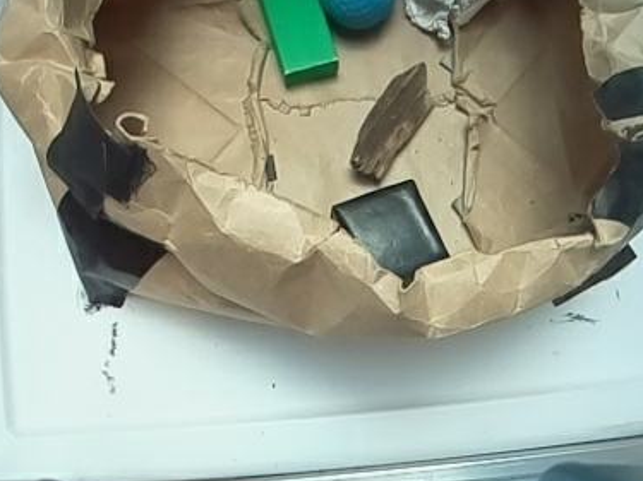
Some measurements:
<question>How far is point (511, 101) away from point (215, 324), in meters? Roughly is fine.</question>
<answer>Approximately 0.20 m.</answer>
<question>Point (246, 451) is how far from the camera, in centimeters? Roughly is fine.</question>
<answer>27 cm, roughly.</answer>
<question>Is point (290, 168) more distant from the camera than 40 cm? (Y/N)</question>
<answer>N</answer>
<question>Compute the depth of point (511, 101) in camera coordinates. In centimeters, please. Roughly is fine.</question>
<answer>It's 31 cm away.</answer>
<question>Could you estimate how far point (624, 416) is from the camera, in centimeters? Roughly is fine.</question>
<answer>It's roughly 28 cm from the lens.</answer>
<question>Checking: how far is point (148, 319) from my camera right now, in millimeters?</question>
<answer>Looks like 288 mm.</answer>
